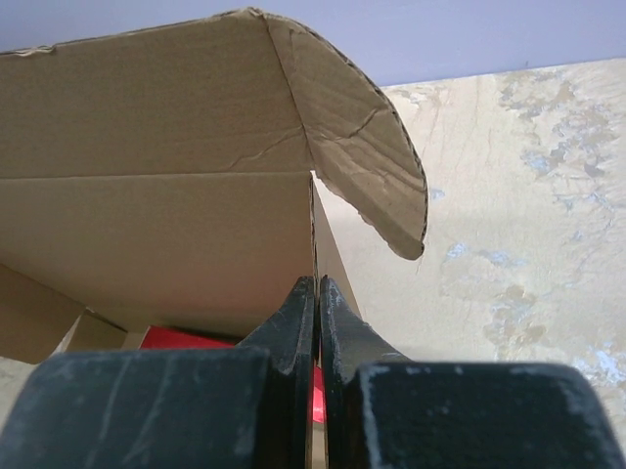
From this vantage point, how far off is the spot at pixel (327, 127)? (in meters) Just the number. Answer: 0.114
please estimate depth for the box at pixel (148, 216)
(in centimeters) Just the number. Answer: 18.7
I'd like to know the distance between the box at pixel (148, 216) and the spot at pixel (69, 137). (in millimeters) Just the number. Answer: 51
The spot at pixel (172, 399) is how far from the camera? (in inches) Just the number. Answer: 1.2
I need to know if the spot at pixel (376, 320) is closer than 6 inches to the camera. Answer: No.
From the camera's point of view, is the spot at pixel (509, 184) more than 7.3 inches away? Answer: Yes.
